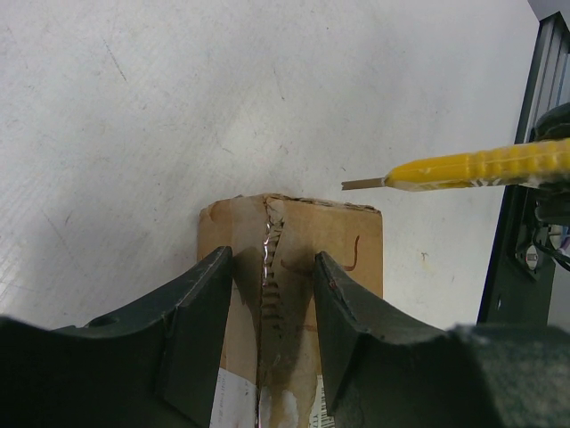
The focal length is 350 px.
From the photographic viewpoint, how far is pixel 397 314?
82 millimetres

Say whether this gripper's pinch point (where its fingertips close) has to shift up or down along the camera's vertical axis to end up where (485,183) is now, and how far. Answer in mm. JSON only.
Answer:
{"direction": "up", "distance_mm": 27}

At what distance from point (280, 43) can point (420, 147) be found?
0.159 m

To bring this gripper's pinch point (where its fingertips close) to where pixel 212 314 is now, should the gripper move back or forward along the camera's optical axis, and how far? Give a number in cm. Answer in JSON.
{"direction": "back", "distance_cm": 3.8}

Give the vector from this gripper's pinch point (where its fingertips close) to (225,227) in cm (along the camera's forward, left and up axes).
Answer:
(1.4, 2.2, 1.3)

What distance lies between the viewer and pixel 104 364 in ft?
0.159

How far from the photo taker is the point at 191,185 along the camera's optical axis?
196mm

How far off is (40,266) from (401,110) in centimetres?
28.3

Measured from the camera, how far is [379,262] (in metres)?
0.174

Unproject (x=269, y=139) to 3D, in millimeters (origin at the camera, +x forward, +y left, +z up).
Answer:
(226, 9, 51)

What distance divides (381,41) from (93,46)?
0.741 ft

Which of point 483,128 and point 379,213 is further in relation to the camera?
point 483,128

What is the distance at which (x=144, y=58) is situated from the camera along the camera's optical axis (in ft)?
0.612

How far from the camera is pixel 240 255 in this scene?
150mm

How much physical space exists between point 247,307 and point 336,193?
0.136 metres

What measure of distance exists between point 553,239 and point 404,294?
29.3 centimetres

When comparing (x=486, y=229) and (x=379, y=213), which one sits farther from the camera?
(x=486, y=229)

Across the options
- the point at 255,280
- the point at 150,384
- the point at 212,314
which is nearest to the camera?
the point at 150,384

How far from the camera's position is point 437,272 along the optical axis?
0.317m

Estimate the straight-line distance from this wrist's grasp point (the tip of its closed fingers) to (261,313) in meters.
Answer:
0.025

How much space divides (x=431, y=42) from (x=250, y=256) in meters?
0.311

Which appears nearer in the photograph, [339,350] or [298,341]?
[339,350]

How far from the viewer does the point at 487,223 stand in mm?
373

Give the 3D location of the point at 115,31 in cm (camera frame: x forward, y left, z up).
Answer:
(17.9, 8.7, 9.6)

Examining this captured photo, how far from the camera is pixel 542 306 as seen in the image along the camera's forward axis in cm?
43.2

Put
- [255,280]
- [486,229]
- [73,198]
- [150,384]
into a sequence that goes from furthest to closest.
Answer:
[486,229] → [73,198] → [255,280] → [150,384]

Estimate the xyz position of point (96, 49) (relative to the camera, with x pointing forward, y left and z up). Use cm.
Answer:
(17.3, 9.3, 8.4)
